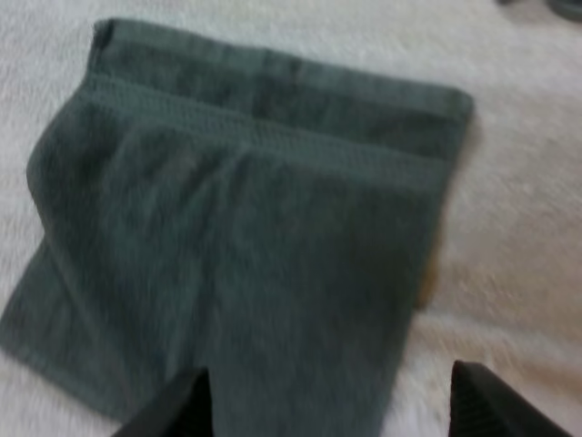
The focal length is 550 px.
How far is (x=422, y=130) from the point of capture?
36.8 cm

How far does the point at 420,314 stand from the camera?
0.37 m

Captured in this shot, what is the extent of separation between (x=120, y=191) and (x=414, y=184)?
215 mm

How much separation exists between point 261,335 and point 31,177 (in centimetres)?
22.0

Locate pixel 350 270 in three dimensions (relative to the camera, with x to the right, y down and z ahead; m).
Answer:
(0.037, 0.030, 0.380)

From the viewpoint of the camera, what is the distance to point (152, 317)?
0.40 meters

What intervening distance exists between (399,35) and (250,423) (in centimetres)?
28.9

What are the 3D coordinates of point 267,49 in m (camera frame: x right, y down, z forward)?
(-0.022, -0.129, 0.405)

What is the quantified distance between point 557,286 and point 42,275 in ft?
1.21

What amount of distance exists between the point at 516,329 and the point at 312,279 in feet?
0.45

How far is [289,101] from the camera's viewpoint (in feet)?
1.30

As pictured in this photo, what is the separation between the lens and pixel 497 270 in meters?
0.36

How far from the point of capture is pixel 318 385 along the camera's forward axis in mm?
382

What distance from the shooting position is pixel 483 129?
0.37m

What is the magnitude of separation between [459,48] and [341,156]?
10.7 cm

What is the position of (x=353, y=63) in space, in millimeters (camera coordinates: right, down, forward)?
(40, -116, 394)

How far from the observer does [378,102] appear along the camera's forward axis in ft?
1.27

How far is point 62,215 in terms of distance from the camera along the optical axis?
42.7 cm
